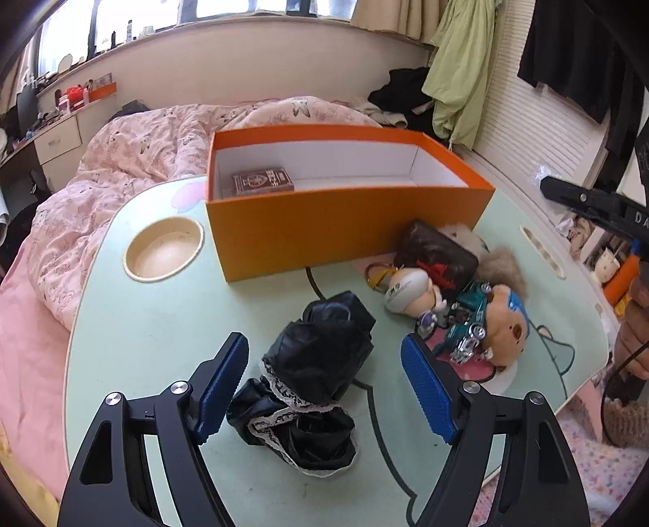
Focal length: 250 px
pixel (231, 152) depth from viewpoint (m) ... 0.206
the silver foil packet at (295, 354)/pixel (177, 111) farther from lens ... not in this picture
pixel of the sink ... no sink in this image
cup-recess pixel ... (164, 249)
